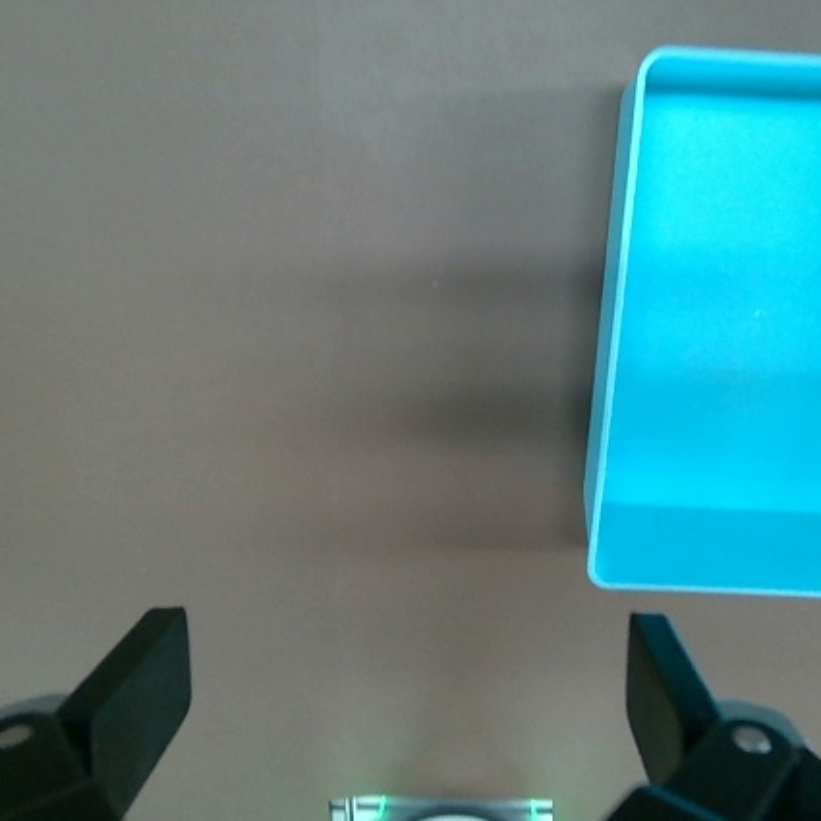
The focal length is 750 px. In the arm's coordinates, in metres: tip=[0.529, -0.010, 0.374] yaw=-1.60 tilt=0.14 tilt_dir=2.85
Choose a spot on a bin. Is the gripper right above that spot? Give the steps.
Bin: pixel (615, 281)
Spot straight below the gripper: (463, 310)
Offset right in the image ~ 0.091 m
Offset up in the image ~ 0.034 m
Image right, in the arm's axes = (cos(yaw), sin(yaw)) = (cos(-1.60), sin(-1.60)) = (-0.029, -1.000)
Image up, in the arm's axes = (-sin(yaw), cos(yaw)) = (1.000, -0.029)
Move = offset right * image right + offset up * image up = 0.091 * (-0.029, -1.000) + 0.034 * (1.000, -0.029) = (0.031, -0.092) m
Goal = tip + move = (0.529, -0.010) + (0.031, -0.092) = (0.560, -0.102) m
Length of the move = sqrt(0.031**2 + (-0.092)**2) = 0.097 m
Lined up (within 0.02 m)? 0.097 >= 0.02, so no
